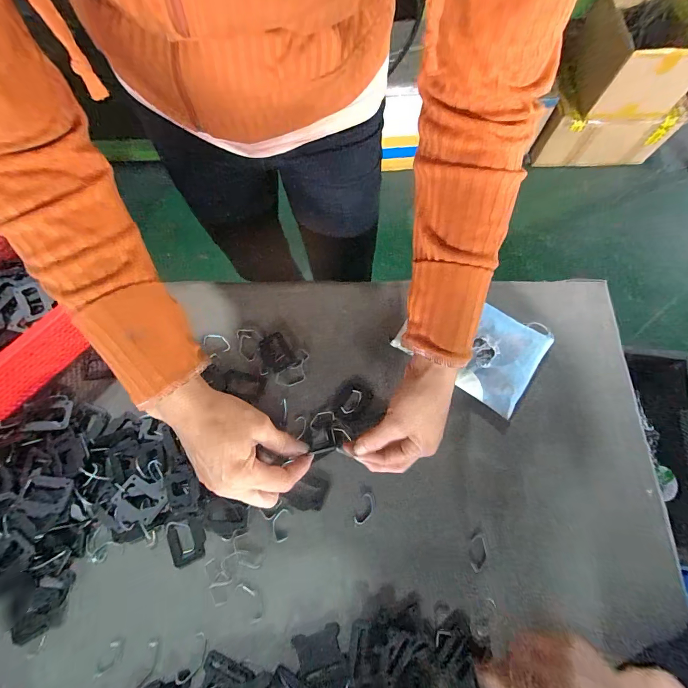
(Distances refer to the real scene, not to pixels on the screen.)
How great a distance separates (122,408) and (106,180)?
0.275 metres

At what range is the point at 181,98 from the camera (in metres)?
0.324

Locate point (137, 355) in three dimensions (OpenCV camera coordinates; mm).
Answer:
(-147, 8, 246)

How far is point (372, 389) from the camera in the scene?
1.418 ft

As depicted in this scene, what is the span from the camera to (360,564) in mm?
381

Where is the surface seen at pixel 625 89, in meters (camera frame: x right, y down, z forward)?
(0.866, -0.784, 1.063)

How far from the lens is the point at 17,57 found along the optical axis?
0.638 ft

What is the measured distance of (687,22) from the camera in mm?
1015

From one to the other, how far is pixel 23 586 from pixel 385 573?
378 mm

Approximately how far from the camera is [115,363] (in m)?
0.252

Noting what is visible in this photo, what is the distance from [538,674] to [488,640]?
0.270 ft

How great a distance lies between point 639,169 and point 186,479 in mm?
1783

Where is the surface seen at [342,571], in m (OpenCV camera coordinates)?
(-0.001, 0.249, 0.377)

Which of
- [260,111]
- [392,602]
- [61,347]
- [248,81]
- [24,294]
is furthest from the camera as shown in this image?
[24,294]

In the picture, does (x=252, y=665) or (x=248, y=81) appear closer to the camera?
(x=248, y=81)

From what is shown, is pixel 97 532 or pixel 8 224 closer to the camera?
pixel 8 224

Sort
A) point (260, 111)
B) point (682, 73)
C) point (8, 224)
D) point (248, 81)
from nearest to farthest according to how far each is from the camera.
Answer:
point (8, 224) < point (248, 81) < point (260, 111) < point (682, 73)

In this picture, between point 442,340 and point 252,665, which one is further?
point 252,665

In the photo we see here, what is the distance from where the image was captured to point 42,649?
0.348 metres

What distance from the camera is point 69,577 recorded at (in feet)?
1.216

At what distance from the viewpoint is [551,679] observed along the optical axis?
278mm

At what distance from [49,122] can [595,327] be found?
1.932 ft

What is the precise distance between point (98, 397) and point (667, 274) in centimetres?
173.0
